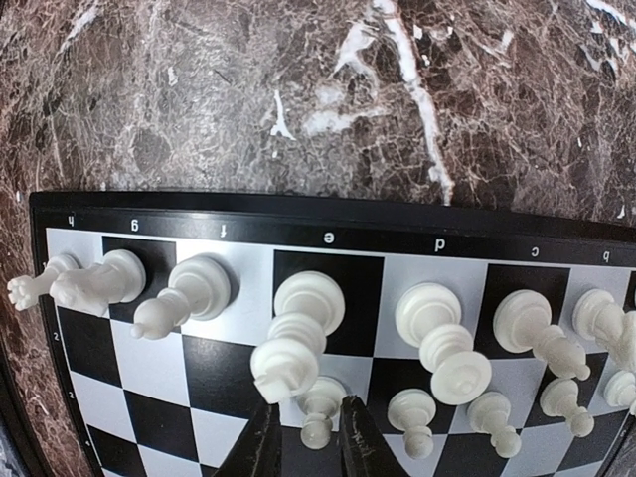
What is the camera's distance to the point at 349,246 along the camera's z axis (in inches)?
3.72

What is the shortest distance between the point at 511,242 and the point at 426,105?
0.167 feet

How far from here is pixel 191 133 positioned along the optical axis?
0.11 meters

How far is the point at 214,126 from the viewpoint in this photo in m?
0.11

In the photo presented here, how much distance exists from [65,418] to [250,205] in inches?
7.21

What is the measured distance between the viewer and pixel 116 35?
109 mm

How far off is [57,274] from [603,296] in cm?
18.7

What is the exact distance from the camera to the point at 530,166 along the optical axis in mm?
99

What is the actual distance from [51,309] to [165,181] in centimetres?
7.7

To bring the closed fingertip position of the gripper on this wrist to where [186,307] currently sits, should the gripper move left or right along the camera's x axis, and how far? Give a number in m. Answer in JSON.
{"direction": "left", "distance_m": 0.032}

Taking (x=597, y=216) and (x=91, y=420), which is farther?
(x=91, y=420)

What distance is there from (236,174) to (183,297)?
4.8 centimetres

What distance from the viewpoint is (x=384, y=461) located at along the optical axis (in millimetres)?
60

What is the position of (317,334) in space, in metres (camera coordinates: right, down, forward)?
(0.002, 0.020, 0.071)

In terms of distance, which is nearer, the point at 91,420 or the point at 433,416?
the point at 433,416

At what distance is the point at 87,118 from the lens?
0.380 ft

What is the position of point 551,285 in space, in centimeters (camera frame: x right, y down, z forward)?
(7.7, 1.5, 8.8)

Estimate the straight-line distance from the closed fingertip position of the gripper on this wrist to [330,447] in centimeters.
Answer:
2.8

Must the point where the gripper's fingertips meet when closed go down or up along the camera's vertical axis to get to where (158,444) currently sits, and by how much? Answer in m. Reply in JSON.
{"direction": "down", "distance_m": 0.036}

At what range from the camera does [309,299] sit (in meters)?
0.09

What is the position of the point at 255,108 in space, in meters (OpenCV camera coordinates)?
(-0.018, -0.044, 0.108)

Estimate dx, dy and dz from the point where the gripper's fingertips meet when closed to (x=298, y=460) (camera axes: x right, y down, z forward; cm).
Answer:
(-0.4, 3.1, 1.6)

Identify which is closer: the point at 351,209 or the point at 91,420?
the point at 351,209

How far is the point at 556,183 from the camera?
0.10 meters

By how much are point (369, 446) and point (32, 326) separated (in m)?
0.18
